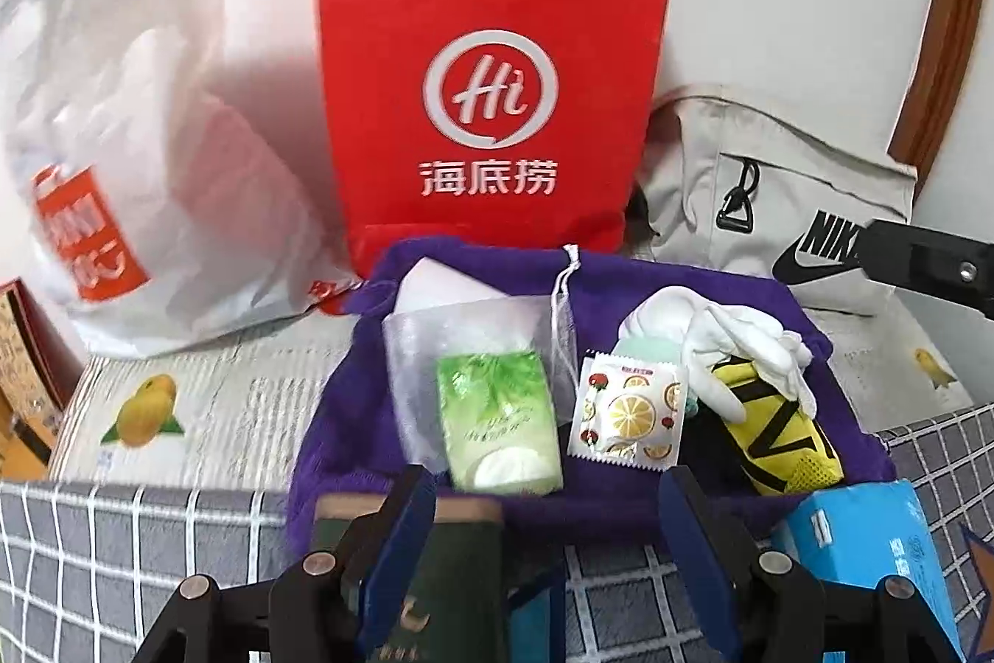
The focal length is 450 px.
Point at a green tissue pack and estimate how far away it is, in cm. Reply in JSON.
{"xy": [499, 421], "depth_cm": 22.2}
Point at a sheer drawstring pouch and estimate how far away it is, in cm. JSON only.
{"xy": [466, 326], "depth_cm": 23.7}
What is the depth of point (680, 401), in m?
0.257
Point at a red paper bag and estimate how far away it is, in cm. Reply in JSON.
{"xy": [495, 90], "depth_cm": 25.4}
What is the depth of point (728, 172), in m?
0.336
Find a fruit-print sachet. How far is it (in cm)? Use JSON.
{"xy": [625, 409], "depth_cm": 25.9}
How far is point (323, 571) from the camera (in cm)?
6.9
